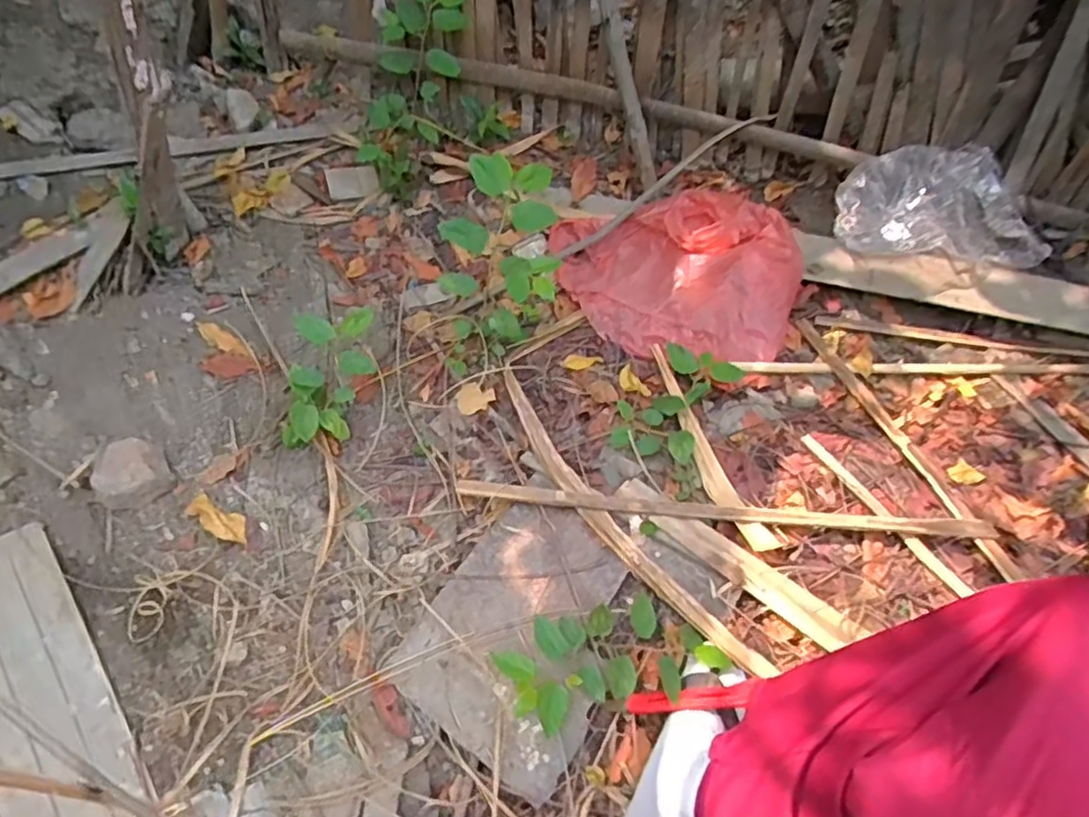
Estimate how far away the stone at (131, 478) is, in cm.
79.0
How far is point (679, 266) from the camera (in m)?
1.027
